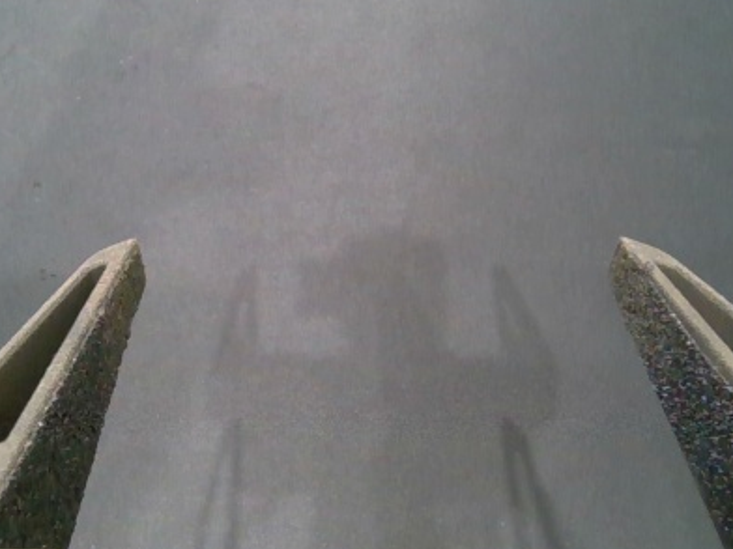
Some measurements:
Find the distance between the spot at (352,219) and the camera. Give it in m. around 0.262 metres
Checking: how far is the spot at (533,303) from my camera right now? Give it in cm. around 24.9 centimetres
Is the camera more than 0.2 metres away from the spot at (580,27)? yes
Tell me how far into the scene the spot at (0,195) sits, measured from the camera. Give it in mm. around 262 millimetres
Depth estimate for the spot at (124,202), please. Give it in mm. around 262 millimetres
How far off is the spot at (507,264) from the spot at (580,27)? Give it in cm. around 14.0 centimetres
